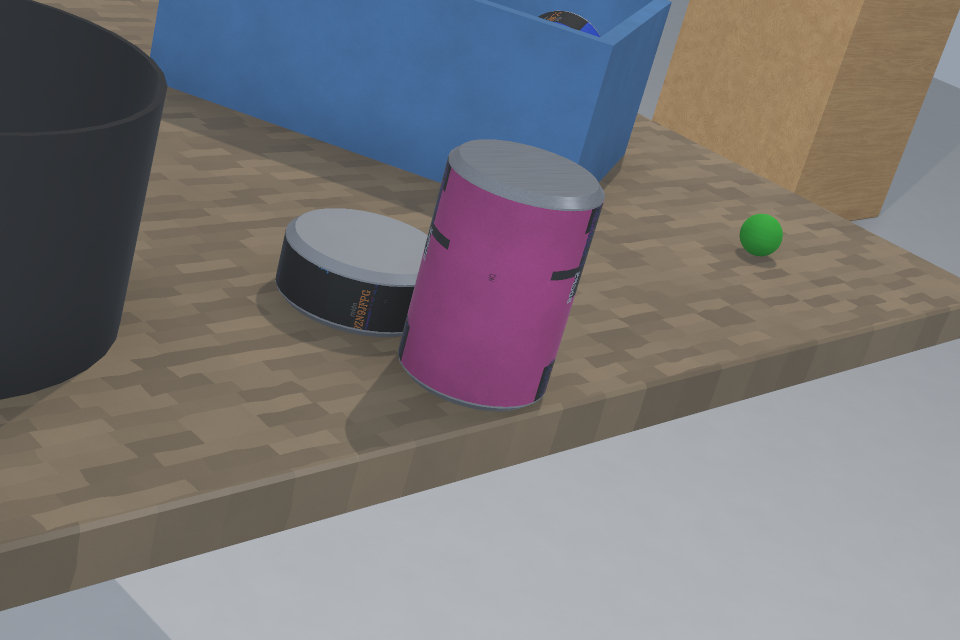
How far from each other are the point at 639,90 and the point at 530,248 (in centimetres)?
45.7

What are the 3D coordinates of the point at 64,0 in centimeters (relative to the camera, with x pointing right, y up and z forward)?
(-31.4, 24.1, 111.1)

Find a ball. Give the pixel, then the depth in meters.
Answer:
(761, 235), 0.966 meters

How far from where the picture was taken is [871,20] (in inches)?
128.80

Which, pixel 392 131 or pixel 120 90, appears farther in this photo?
pixel 392 131

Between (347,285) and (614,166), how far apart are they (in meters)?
0.421

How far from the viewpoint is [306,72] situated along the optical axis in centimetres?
95.8

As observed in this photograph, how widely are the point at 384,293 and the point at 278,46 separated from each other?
1.010 ft

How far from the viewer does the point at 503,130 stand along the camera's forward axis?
0.931 metres

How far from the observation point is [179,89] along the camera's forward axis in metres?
0.990

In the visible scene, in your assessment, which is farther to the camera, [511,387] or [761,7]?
[761,7]

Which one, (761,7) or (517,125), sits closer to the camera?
(517,125)

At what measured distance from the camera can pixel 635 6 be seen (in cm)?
107.0

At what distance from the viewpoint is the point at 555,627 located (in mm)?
1798

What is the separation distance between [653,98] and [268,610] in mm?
2867

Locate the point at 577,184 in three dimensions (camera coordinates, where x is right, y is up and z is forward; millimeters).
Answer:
(44, 61, 665)

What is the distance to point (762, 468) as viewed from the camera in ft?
7.623

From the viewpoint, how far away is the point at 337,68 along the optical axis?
951 millimetres
